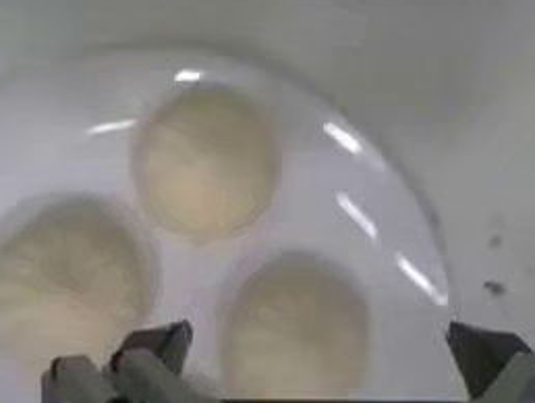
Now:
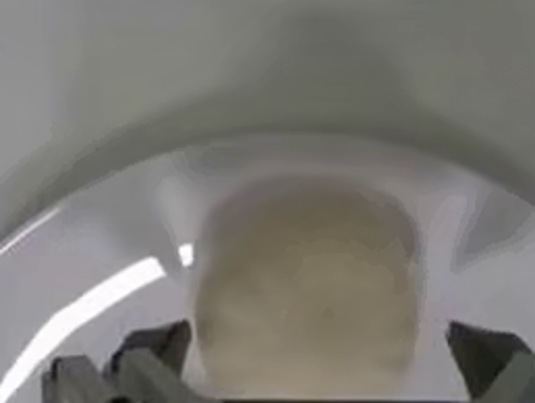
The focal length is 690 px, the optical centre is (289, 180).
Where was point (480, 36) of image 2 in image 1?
[333, 33]
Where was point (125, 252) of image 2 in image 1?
[88, 108]
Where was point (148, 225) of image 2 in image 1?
[107, 94]
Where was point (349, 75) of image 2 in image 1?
[249, 39]
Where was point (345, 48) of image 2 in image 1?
[249, 23]
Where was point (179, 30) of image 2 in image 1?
out of view
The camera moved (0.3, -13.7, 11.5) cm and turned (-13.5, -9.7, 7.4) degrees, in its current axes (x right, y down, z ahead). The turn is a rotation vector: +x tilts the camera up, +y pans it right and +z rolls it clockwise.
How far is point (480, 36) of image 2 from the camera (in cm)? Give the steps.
Match in image 1: (333, 33)
Lens distortion: small
Without the rotation = (333, 33) rotated by (13.5, 9.7, -7.4) degrees = (429, -169)
Disparity in y = -169 - 36 = -205 px
Pixels from centre = -169 - 180 = -349 px
Depth = (focal length * move down - pixels from centre * move ahead) / disparity = (690 * (-13.7) - (-349) * 11.5) / (-205) = (-9453 - (-4013.5)) / (-205) = -5439.5 / (-205) = 26.5 cm
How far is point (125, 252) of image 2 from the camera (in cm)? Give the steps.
Match in image 1: (88, 108)
Lens distortion: small
Without the rotation = (88, 108) rotated by (13.5, 9.7, -7.4) degrees = (185, -38)
Disparity in y = -38 - 252 = -290 px
Pixels from centre = -38 - 180 = -218 px
Depth = (focal length * move down - pixels from centre * move ahead) / disparity = (690 * (-13.7) - (-218) * 11.5) / (-290) = (-9453 - (-2507)) / (-290) = -6946 / (-290) = 24.0 cm
